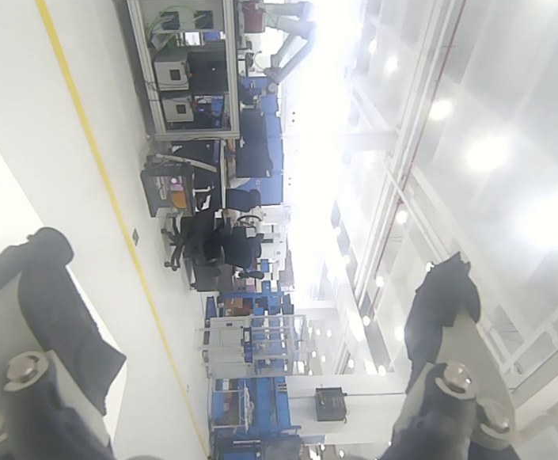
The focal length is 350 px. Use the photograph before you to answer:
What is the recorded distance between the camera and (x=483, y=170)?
5514mm

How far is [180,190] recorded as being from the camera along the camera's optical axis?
3.25 metres

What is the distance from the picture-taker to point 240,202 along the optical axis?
4397 millimetres

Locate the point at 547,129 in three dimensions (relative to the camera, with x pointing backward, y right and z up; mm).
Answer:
(-4650, 3234, 1189)

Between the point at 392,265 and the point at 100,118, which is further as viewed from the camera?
the point at 392,265

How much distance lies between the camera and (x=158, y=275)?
3413mm

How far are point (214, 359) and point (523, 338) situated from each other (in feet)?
15.14

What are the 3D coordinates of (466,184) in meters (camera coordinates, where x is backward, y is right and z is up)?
(-5.800, 2.889, 0.677)

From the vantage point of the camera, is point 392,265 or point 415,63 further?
point 392,265

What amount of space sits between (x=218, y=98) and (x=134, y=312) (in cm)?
217.1

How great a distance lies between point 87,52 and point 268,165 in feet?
6.22

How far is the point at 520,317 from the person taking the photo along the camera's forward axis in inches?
205.64

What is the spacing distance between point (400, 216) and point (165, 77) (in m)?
5.33

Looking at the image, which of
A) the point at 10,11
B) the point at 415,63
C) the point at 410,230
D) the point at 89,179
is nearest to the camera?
the point at 10,11

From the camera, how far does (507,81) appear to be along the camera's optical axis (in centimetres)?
503.9

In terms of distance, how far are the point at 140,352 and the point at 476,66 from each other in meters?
5.80

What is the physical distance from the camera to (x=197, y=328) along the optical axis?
519.5 cm

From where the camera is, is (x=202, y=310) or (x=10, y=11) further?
(x=202, y=310)

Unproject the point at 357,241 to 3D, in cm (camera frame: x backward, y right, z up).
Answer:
(-768.3, 163.6, -29.7)

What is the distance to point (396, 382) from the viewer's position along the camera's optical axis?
21.558ft

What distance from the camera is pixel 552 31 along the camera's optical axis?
14.762ft

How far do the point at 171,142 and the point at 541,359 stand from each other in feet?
18.56

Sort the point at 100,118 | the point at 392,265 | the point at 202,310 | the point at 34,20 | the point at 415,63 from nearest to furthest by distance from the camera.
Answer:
the point at 34,20 < the point at 100,118 < the point at 202,310 < the point at 415,63 < the point at 392,265
